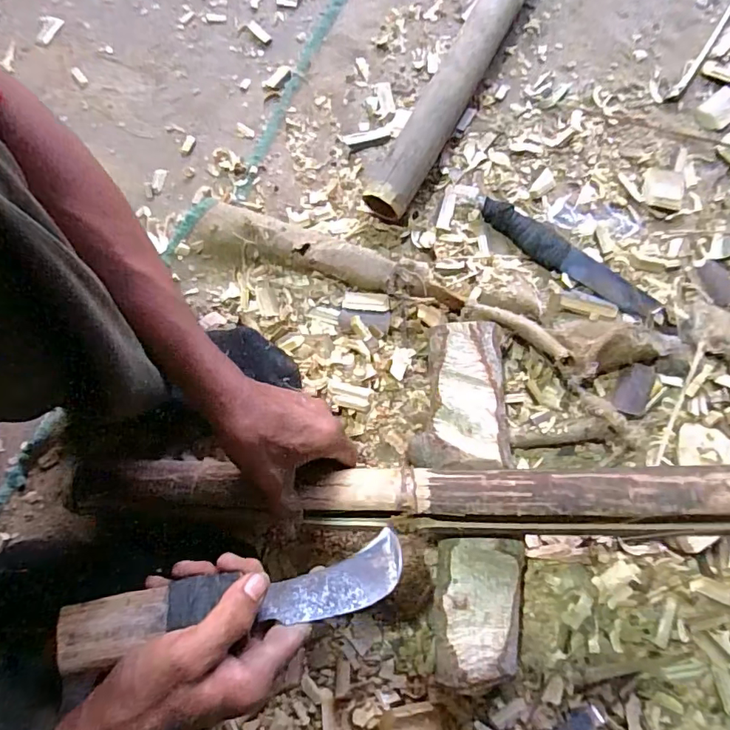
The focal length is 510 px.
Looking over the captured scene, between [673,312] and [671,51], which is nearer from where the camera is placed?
[673,312]

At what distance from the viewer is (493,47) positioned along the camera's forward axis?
1.913 feet

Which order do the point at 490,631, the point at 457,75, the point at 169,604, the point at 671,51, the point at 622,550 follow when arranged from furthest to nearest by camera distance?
the point at 671,51 > the point at 457,75 > the point at 622,550 > the point at 490,631 > the point at 169,604

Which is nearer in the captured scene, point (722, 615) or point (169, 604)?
point (169, 604)

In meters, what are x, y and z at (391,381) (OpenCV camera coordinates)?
(0.027, 0.017, 0.530)

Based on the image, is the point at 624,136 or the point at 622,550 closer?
the point at 622,550

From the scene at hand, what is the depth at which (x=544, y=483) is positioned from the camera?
425 millimetres

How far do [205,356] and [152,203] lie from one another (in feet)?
1.01

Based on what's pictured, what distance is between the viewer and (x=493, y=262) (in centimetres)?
55.6

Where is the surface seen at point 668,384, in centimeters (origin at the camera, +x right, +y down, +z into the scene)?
(31.9, 2.1, 53.4)

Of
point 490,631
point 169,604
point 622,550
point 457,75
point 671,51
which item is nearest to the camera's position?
point 169,604

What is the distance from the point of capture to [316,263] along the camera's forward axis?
21.29 inches

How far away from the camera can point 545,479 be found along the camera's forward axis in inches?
16.83

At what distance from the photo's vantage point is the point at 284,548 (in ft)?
1.65

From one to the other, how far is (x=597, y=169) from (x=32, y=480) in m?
0.70

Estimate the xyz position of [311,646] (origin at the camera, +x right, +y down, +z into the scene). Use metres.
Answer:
(-0.052, 0.271, 0.489)

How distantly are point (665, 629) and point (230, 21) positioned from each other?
823mm

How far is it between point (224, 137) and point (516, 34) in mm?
375

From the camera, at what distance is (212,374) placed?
371 millimetres

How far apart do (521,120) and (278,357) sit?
0.40 m

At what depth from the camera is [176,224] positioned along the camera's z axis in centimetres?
56.8

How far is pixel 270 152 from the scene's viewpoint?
59.0cm

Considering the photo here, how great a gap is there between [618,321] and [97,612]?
53.0cm
